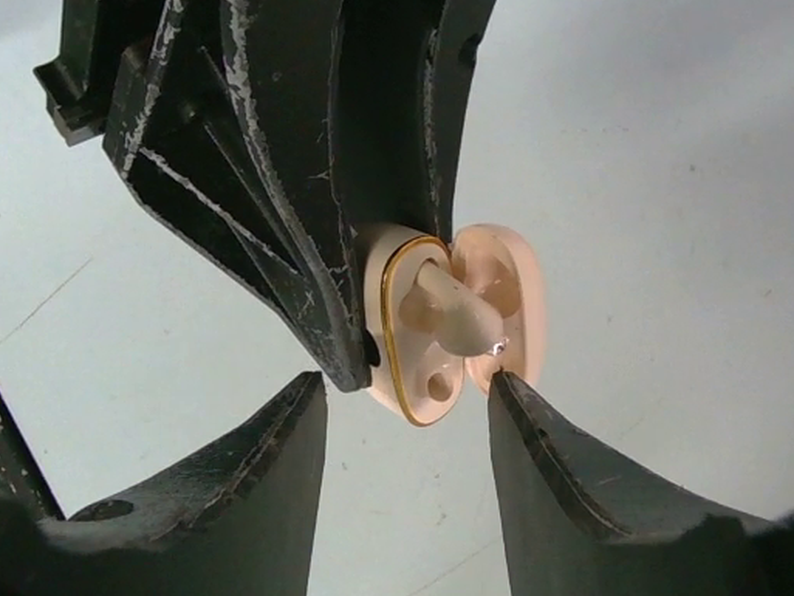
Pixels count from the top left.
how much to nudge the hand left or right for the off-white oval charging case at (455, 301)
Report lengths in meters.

0.011 m to the right

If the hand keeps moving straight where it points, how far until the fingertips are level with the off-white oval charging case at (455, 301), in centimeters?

1.6 cm

